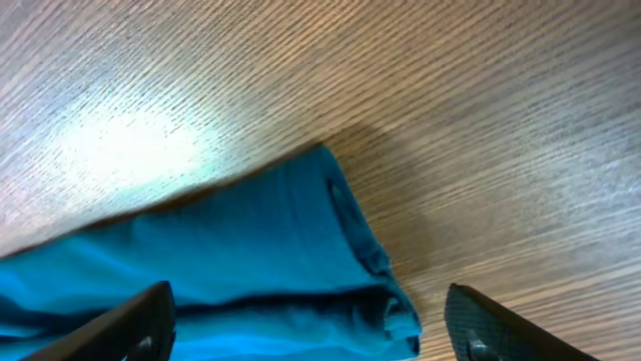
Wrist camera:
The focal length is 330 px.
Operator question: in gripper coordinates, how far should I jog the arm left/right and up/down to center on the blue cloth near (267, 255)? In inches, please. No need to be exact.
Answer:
left: 1 in and down: 2 in
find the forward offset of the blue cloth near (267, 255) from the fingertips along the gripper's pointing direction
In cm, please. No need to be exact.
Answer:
8 cm
